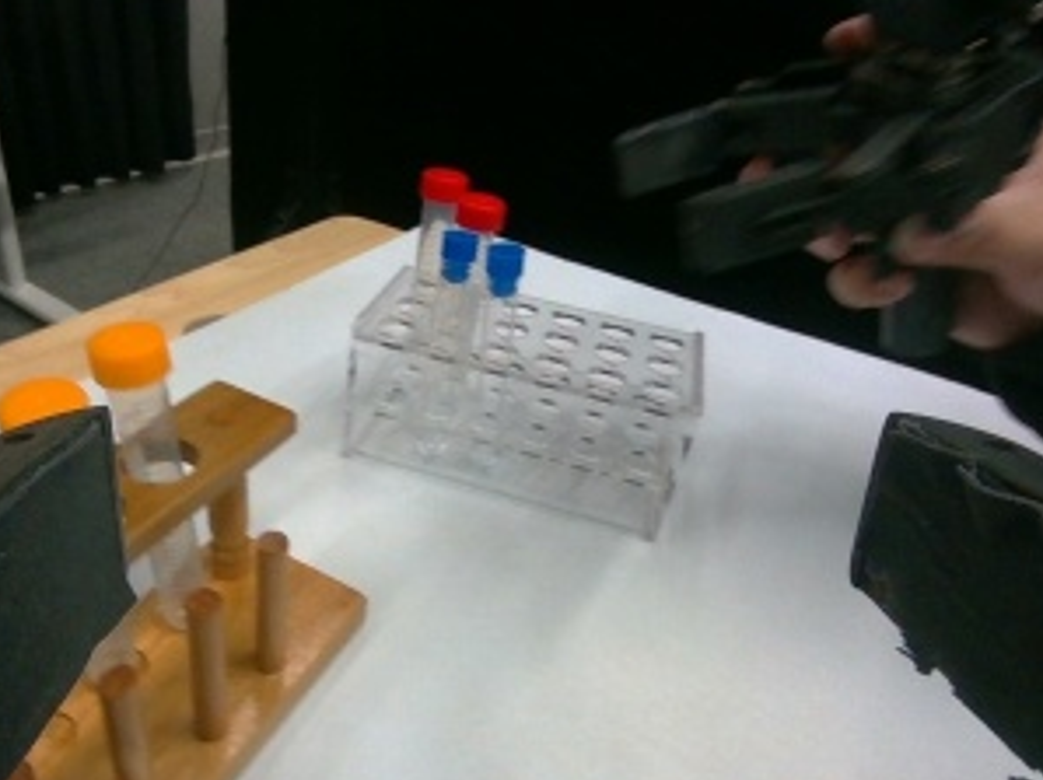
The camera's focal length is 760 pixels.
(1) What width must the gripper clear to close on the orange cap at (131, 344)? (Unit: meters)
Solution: My estimate is 0.021m.
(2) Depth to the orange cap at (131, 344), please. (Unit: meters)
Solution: The depth is 0.204m.
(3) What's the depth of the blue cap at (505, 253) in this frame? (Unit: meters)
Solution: 0.315m.
